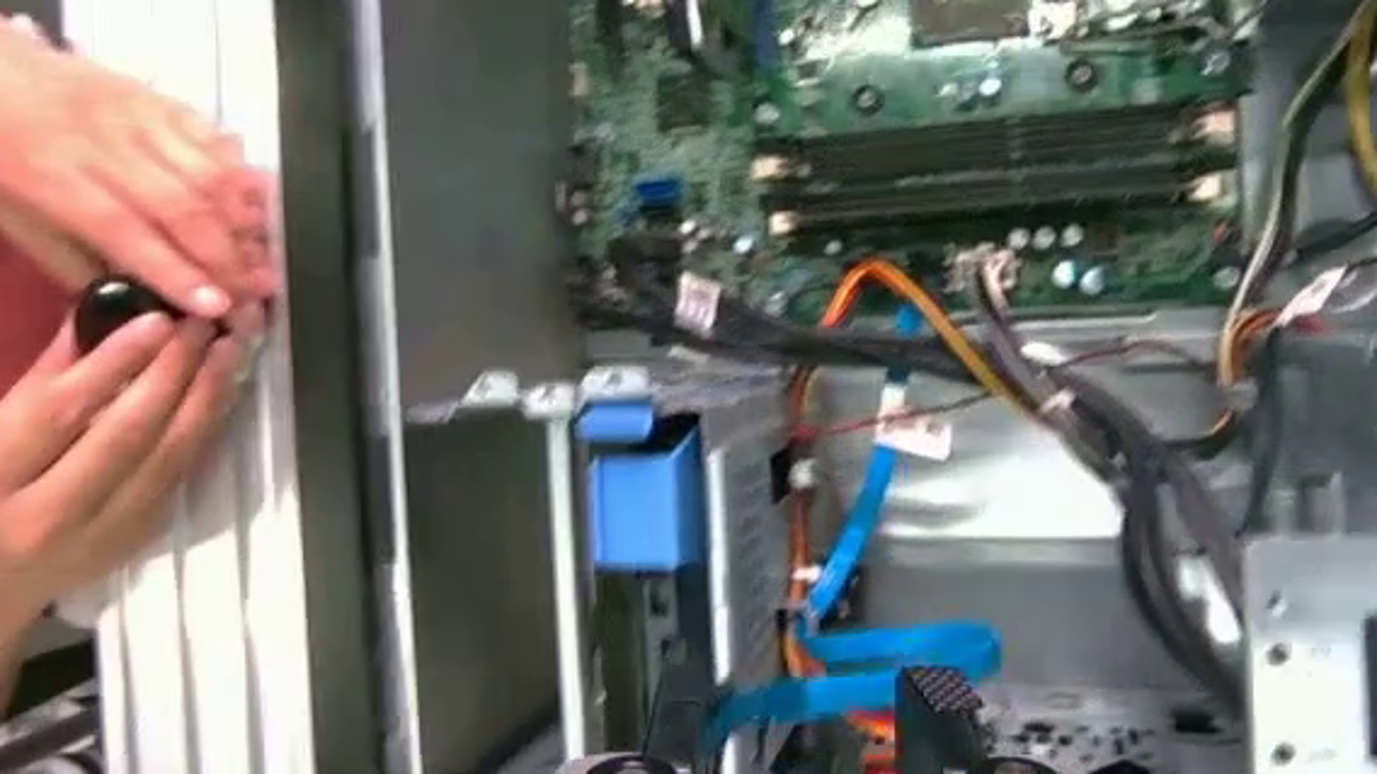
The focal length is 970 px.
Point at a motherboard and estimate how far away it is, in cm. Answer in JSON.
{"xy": [912, 1], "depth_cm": 34.9}
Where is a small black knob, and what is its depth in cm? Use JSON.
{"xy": [115, 302], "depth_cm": 40.3}
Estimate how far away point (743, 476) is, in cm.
25.7
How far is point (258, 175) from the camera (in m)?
0.46
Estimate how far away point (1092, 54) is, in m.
0.33
